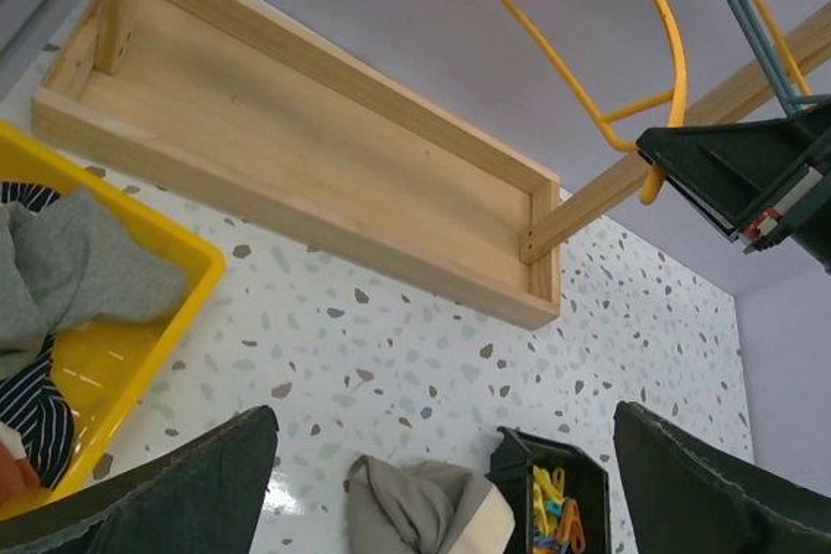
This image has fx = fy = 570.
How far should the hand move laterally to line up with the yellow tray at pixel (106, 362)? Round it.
11 inches to the left
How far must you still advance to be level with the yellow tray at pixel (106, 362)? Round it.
8 inches
